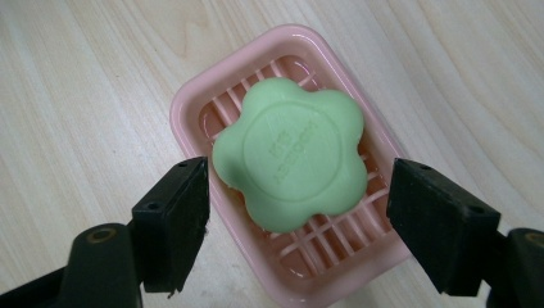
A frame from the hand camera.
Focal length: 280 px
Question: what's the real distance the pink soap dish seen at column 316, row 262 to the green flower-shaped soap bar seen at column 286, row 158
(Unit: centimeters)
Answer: Around 6.7 centimeters, point to point.

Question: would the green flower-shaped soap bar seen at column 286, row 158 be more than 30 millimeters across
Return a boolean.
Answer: true

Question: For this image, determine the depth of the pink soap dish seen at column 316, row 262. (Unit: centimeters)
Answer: Somewhere near 14.4 centimeters.

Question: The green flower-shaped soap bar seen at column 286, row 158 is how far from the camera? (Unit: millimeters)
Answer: About 109 millimeters from the camera.

